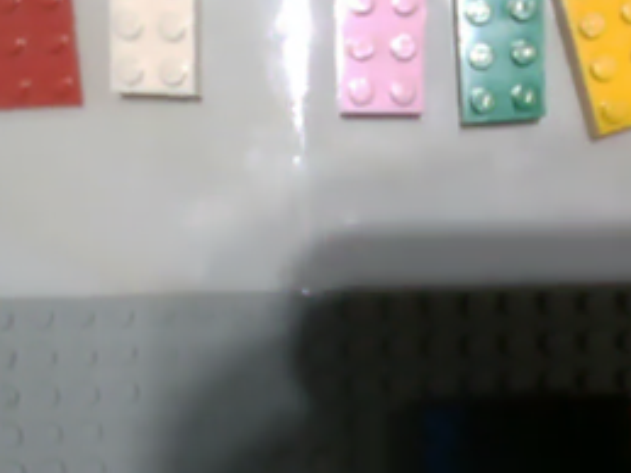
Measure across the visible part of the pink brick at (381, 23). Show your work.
Real size ~ 1.7 cm
Endpoints: (336, 22), (426, 25)
Apparent size = sqrt((426 - 336)**2 + (25 - 22)**2) = 90 px
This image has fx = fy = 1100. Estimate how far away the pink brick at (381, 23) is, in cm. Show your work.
Depth = focal length * real size / apparent size = 1100 * 1.7 / 90 = 20.8 cm
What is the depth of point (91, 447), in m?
0.227
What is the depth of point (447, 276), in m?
0.222
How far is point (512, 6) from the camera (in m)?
0.207
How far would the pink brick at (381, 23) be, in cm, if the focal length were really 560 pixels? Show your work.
Depth = focal length * real size / apparent size = 560 * 1.7 / 90 = 10.6 cm
